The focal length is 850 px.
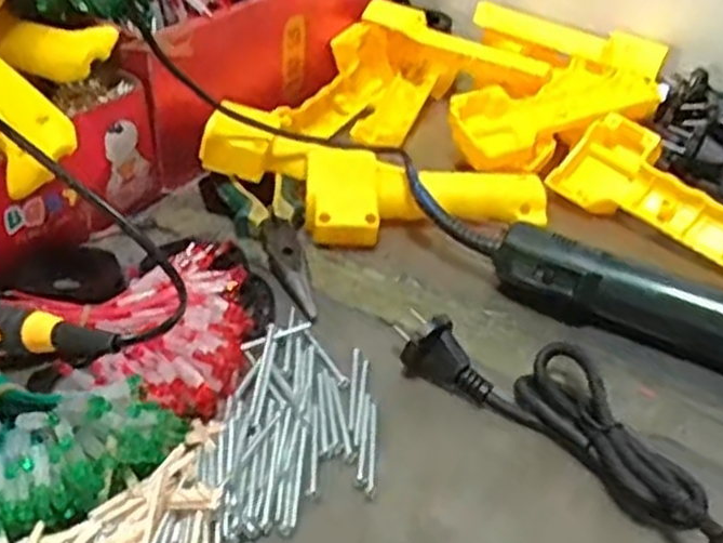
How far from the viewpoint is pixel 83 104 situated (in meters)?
0.563

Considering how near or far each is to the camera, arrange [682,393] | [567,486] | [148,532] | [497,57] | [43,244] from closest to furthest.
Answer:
[148,532], [567,486], [682,393], [43,244], [497,57]

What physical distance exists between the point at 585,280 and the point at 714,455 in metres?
0.115

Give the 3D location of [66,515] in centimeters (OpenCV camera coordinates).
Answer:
(-12.7, 10.5, 36.1)

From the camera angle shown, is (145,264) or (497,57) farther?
(497,57)

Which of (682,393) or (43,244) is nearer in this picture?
(682,393)

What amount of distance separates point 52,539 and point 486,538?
0.186 m

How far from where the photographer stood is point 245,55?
0.620 meters

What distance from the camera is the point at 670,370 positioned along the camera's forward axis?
0.468 m

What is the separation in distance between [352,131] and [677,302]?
11.64 inches

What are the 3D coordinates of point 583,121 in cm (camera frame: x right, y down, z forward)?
(16.0, -10.8, 61.3)

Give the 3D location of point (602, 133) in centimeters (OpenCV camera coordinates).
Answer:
(17.2, -9.8, 60.7)

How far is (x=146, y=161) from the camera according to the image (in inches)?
22.22

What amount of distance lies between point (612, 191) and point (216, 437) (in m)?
0.345

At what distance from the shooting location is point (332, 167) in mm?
557

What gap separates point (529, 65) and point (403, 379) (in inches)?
13.63

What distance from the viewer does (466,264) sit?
0.544 metres

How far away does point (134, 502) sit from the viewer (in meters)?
0.367

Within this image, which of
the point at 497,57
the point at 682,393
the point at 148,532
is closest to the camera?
the point at 148,532

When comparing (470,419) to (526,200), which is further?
(526,200)

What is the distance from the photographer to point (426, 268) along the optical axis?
538 mm

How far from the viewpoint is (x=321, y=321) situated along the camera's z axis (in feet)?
1.595

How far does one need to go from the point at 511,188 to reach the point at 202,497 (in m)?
0.309
